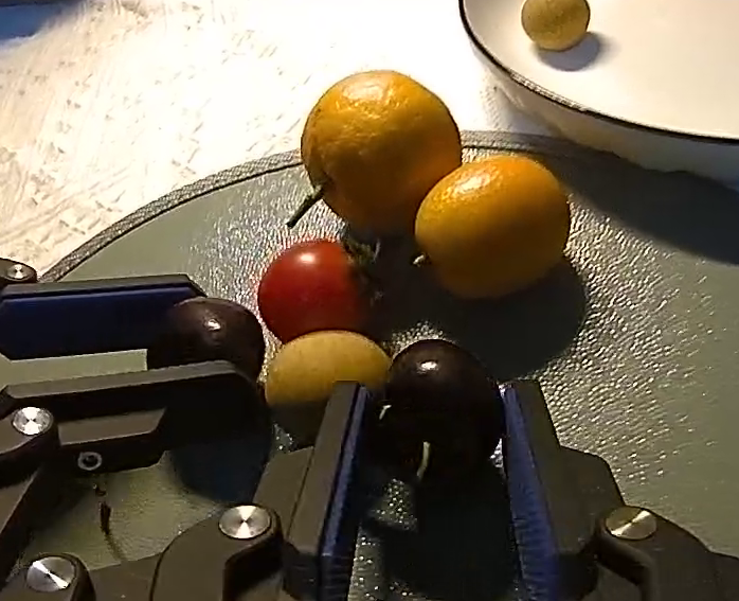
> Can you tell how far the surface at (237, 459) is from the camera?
15.4 cm.
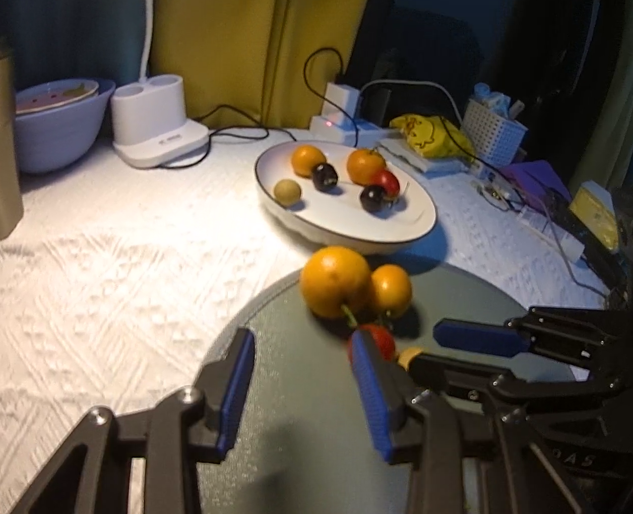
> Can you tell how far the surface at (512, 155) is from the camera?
49.4 cm.
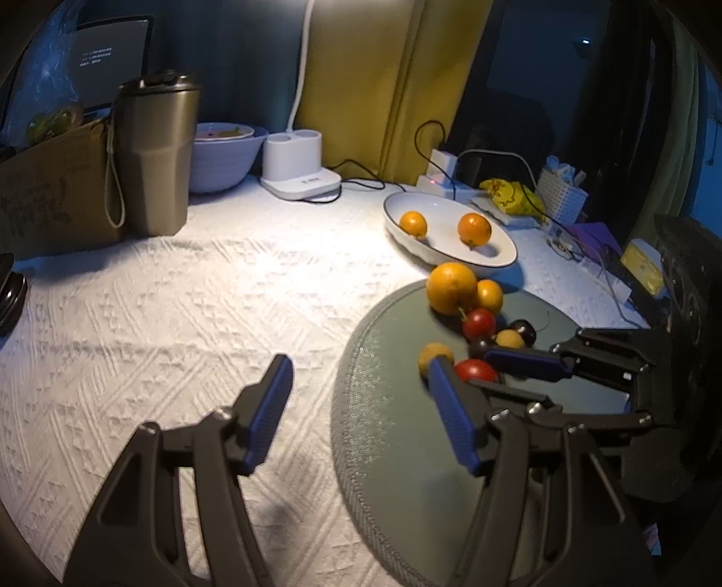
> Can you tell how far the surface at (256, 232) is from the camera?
27.0 cm.
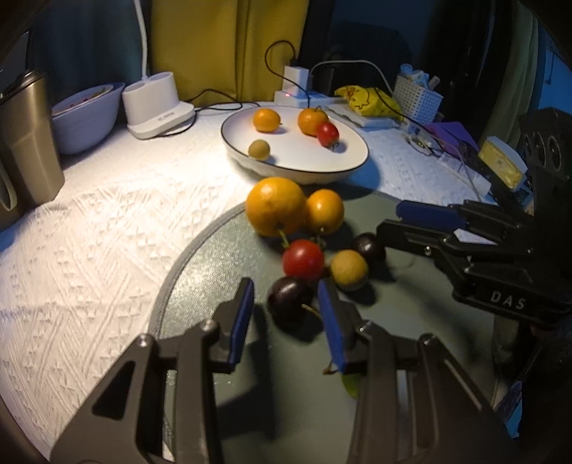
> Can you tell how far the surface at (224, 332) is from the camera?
7.6 cm.
